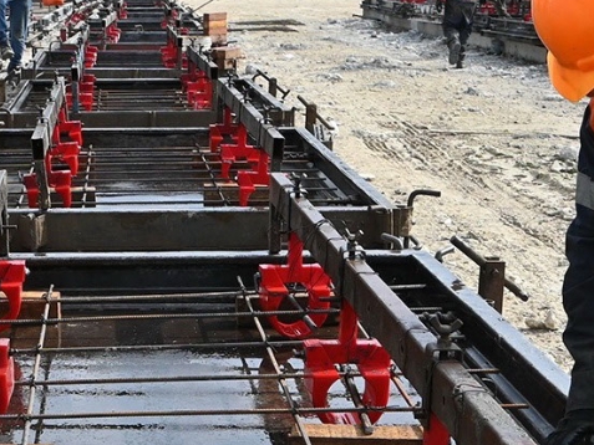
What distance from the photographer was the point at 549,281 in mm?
6785

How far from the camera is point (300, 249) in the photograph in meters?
4.36

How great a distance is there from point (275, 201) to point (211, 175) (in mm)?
2528

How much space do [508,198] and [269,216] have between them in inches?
176

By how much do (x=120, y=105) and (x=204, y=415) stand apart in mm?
6839

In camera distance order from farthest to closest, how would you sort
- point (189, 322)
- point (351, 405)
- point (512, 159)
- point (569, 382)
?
point (512, 159) > point (189, 322) > point (351, 405) > point (569, 382)

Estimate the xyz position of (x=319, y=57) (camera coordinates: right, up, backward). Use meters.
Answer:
(0.35, 2.63, -19.60)

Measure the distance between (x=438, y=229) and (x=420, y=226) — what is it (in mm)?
135

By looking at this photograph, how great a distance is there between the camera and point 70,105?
8445 mm

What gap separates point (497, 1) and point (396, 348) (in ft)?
59.5

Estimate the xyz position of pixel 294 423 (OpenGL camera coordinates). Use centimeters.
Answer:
(-1, -58, -347)

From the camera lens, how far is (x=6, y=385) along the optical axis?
11.5 ft

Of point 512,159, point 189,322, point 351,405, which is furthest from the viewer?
point 512,159

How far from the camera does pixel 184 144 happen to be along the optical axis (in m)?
7.90

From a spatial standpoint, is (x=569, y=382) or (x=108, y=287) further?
(x=108, y=287)

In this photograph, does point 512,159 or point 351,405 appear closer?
point 351,405

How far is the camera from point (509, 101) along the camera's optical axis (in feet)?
46.6

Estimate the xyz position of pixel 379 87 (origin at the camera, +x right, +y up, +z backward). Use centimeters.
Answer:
(104, 172, -1569)

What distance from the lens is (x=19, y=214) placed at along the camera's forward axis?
4931 mm

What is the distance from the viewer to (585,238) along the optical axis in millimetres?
3045

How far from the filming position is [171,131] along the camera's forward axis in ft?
25.2

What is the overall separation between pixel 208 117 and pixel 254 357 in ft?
13.3

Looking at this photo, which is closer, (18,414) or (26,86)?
(18,414)
